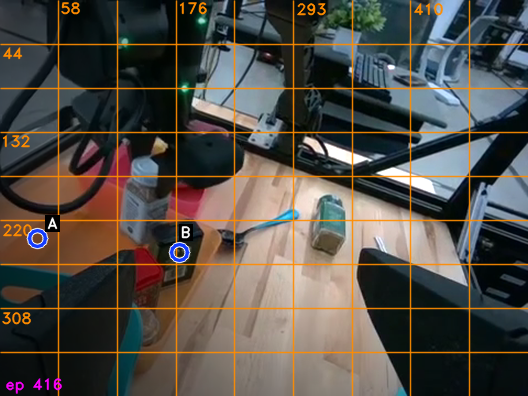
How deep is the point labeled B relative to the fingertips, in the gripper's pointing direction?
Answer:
about 274mm
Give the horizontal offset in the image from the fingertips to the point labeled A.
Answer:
244mm left
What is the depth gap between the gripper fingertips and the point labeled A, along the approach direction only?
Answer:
about 321mm
